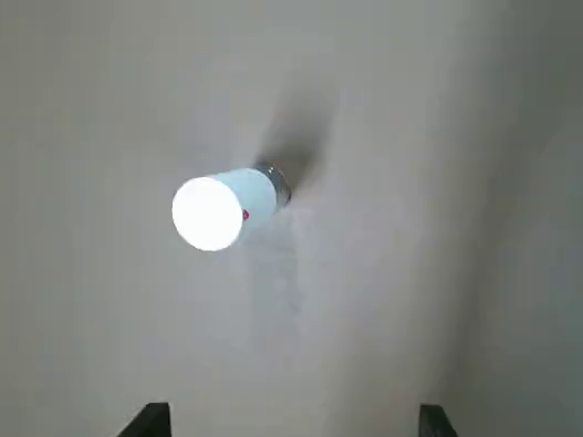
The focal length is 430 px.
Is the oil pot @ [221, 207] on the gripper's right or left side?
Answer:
left
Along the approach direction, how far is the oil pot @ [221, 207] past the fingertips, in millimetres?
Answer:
199
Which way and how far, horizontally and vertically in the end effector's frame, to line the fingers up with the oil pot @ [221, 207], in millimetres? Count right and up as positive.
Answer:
[-75, 78]
